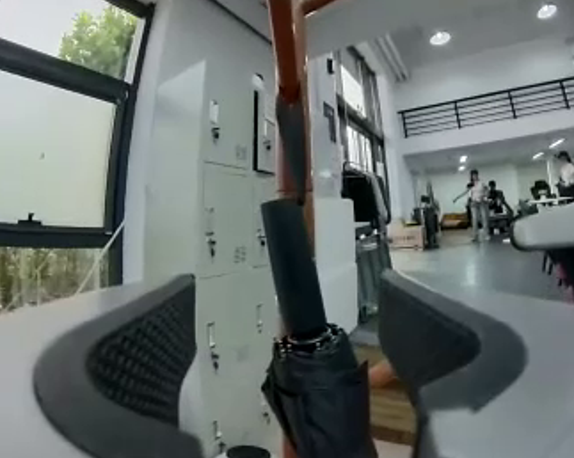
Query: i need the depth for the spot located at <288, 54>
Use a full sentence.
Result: The z-distance from the camera to the spot located at <288, 54> is 0.17 m.
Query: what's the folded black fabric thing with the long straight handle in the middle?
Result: a folded umbrella
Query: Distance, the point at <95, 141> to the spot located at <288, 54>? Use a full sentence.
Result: The actual distance between the point at <95, 141> and the spot located at <288, 54> is close to 1.54 m.
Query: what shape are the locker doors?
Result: they're rectangular.
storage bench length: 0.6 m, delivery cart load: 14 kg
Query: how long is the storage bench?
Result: the storage bench is 0.6 m long.
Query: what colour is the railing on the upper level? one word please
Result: black
